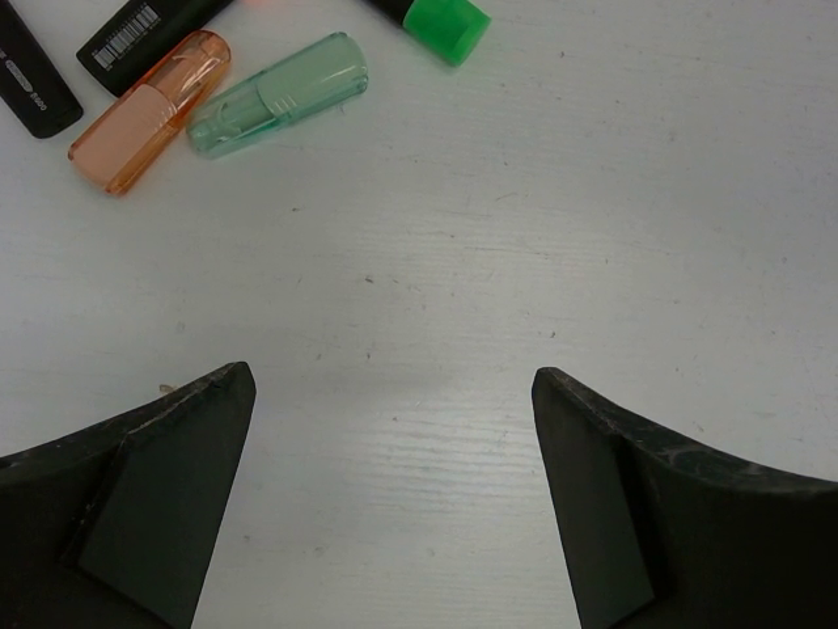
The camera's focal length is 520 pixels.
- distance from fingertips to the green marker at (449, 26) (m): 0.168
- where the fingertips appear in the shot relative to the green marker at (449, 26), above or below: below
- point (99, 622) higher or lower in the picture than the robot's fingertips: lower
